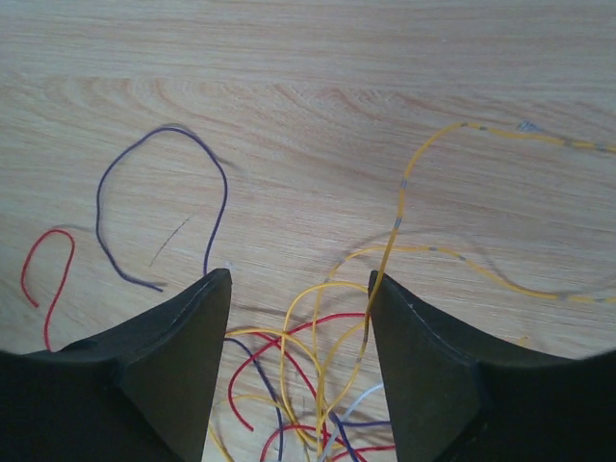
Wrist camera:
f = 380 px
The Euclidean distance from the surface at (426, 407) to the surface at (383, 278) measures seven centimetres.
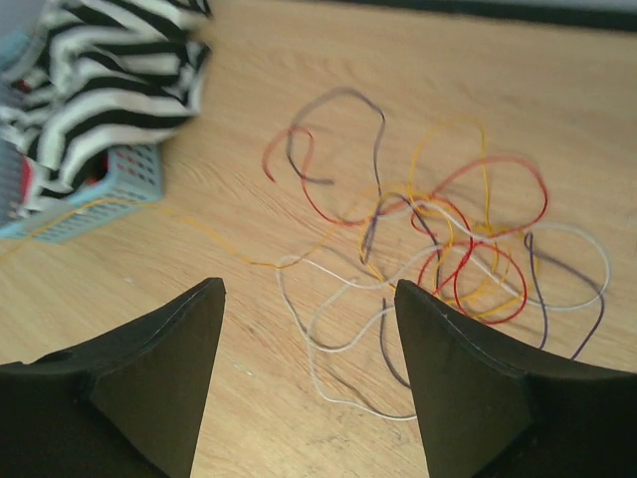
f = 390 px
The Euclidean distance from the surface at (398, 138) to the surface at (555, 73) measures fourteen centimetres.
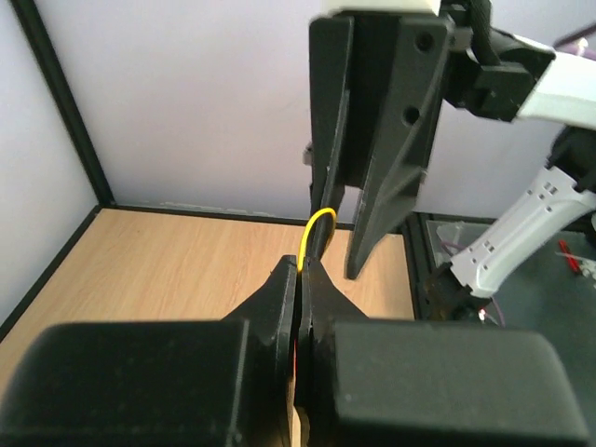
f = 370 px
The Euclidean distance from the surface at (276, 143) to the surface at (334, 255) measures twenty-seven centimetres.
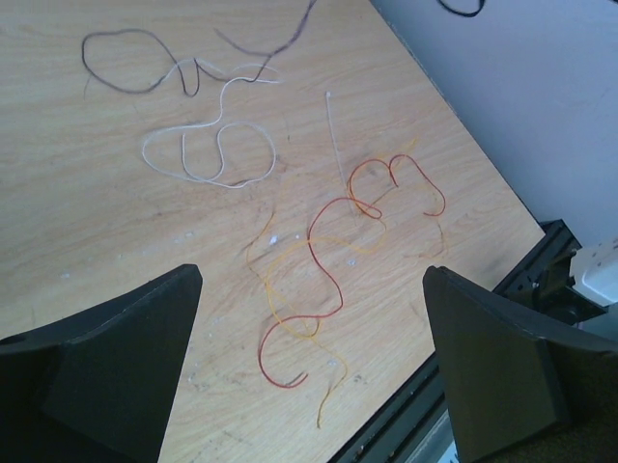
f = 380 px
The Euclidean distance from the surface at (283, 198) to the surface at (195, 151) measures thirteen centimetres.
